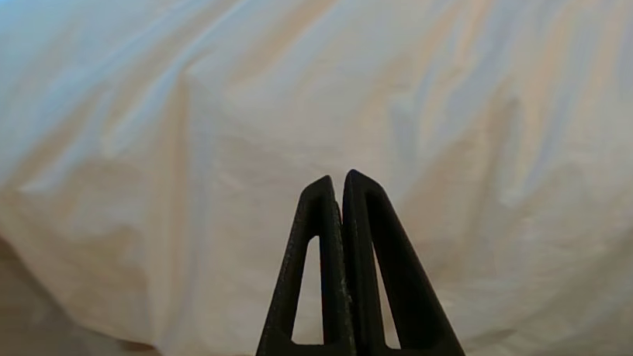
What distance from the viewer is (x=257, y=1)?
491mm

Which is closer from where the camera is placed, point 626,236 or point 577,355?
point 626,236

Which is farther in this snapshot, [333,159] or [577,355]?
[577,355]

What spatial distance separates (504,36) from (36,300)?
0.882 metres

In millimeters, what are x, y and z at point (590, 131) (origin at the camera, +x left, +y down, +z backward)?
(-268, -45, -505)

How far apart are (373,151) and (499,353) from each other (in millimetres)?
307

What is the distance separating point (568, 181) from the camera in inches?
19.68

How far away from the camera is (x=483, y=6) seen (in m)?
0.534

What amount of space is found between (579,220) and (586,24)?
0.208 m

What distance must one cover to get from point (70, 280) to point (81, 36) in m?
0.293

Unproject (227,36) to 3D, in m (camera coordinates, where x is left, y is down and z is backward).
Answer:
(0.083, -0.131, -0.477)

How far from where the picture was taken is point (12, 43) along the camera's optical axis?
1.594 feet

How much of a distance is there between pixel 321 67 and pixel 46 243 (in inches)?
13.79

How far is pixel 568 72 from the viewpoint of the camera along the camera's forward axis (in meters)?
0.518

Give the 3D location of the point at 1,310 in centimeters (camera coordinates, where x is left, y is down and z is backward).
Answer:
(57.6, 24.3, -88.0)

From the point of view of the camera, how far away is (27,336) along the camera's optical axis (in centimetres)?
85.9

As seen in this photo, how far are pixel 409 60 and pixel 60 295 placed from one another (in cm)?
51.7

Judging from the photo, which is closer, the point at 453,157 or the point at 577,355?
the point at 453,157

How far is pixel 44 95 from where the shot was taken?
474 mm

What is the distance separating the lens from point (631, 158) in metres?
0.503

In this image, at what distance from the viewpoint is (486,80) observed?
1.633 feet
